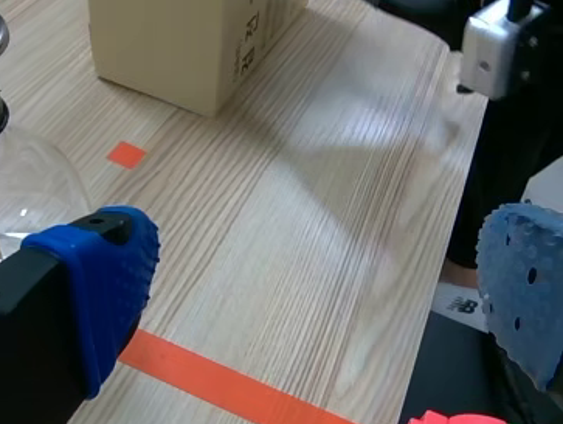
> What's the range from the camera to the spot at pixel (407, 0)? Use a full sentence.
In this image, the depth of the spot at pixel (407, 0) is roughly 0.394m.
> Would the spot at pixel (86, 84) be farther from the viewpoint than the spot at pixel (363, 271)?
Yep
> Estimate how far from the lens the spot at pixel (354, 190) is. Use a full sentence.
The z-distance from the camera to the spot at pixel (354, 190) is 0.382m.
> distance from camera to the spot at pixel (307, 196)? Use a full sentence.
The estimated depth of the spot at pixel (307, 196) from the camera is 0.374m.
